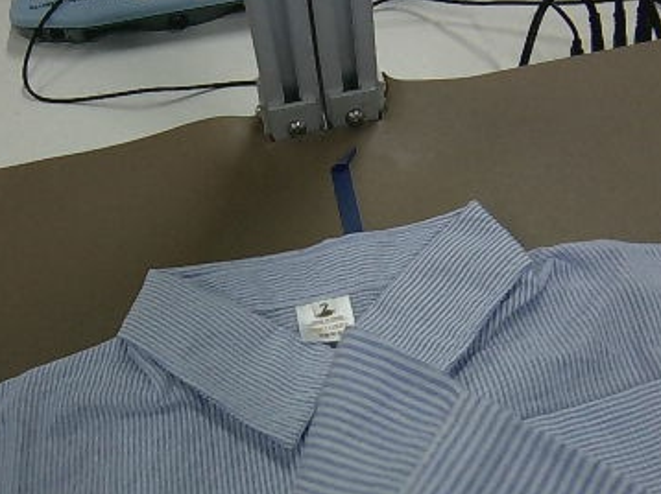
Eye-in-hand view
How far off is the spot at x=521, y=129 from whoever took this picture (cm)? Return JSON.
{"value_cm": 46.9}
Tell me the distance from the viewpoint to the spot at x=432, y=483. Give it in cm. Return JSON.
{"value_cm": 19.4}
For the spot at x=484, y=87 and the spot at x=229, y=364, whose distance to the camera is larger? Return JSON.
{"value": "spot at x=484, y=87"}
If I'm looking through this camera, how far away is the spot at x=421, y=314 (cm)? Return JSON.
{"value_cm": 39.0}
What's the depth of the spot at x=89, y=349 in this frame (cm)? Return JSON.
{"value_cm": 39.8}
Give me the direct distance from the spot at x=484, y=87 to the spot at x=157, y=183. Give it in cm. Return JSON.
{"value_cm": 19.2}
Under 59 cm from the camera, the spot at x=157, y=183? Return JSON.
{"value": true}
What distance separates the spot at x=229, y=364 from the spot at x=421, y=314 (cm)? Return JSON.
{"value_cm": 9.0}
